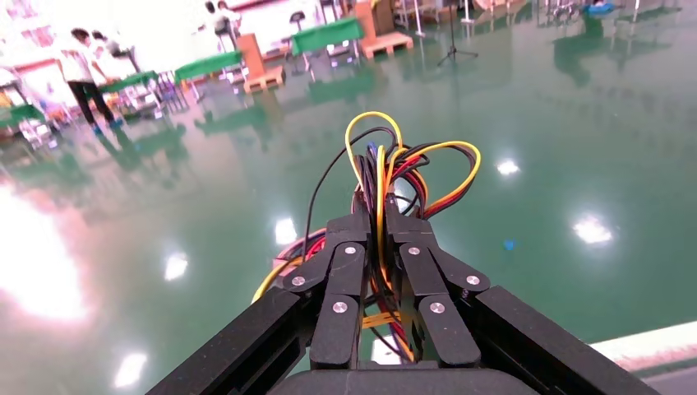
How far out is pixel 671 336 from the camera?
1.043 feet

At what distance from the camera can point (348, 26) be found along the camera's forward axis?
6.126 m

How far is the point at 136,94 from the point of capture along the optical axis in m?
6.375

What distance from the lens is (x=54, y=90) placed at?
641.2 centimetres
